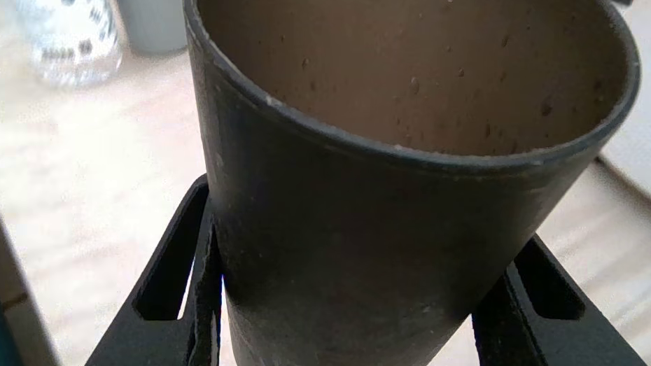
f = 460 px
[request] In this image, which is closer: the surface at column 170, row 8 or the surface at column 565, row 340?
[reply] The surface at column 565, row 340.
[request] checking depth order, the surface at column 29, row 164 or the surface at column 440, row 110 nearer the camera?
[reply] The surface at column 440, row 110.
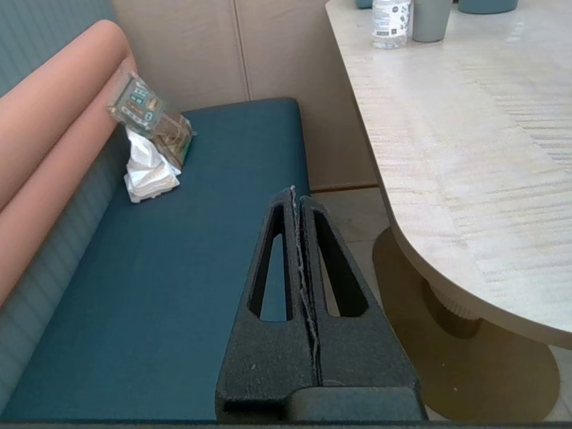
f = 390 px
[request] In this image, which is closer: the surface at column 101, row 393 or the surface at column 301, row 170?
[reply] The surface at column 101, row 393.
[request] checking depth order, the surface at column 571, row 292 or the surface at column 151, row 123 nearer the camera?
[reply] The surface at column 571, row 292.
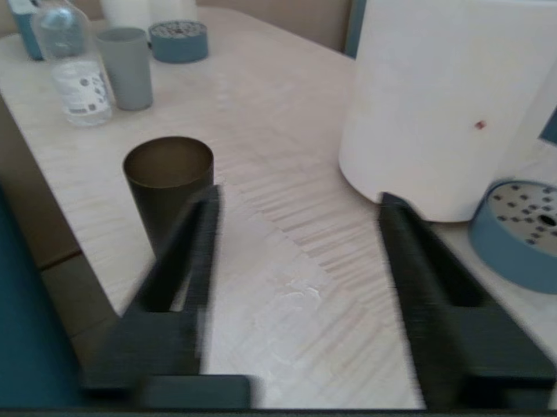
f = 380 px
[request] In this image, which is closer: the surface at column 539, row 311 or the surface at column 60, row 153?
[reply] The surface at column 539, row 311.
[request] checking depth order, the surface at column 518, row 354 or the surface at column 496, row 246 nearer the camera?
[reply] The surface at column 518, row 354.
